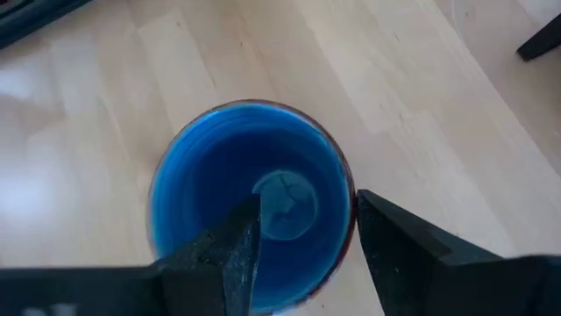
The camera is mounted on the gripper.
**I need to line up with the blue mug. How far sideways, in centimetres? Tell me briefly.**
Estimate: 4.1 cm left.

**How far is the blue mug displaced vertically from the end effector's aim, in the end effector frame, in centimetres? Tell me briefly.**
Approximately 0.5 cm up.

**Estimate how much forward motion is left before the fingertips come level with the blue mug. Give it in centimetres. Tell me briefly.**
4.0 cm forward.

